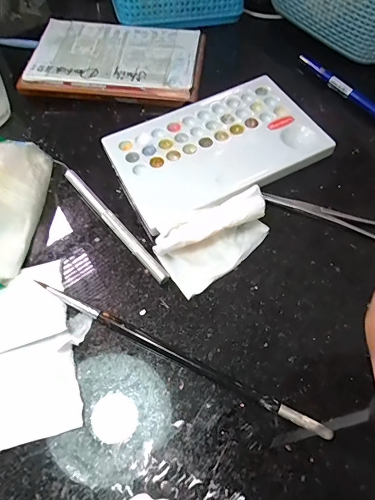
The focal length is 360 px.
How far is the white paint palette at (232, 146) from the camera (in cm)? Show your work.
Opposite edges: (123, 190), (301, 109)
Physical size across the line of sight ≈ 14.9 cm
Size in pixels = sqrt((301 - 123)^2 + (190 - 109)^2) = 196 px
Distance from the camera = focal length * physical size / size in pixels = 360 * 14.9 / 196 = 27.4 cm
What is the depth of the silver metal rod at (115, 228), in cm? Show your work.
Opposite edges: (65, 170), (166, 281)
Physical size across the line of sight ≈ 10.2 cm
Size in pixels = sqrt((166 - 65)^2 + (281 - 170)^2) = 150 px
Distance from the camera = focal length * physical size / size in pixels = 360 * 10.2 / 150 = 24.5 cm
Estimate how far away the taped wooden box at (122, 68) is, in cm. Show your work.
Opposite edges: (31, 54), (202, 69)
Physical size across the line of sight ≈ 15.5 cm
Size in pixels = sqrt((202 - 31)^2 + (69 - 54)^2) = 172 px
Distance from the camera = focal length * physical size / size in pixels = 360 * 15.5 / 172 = 32.4 cm
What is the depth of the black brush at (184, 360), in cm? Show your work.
Opposite edges: (43, 287), (334, 437)
Physical size across the line of sight ≈ 18.5 cm
Size in pixels = sqrt((334 - 43)^2 + (437 - 287)^2) = 327 px
Distance from the camera = focal length * physical size / size in pixels = 360 * 18.5 / 327 = 20.4 cm
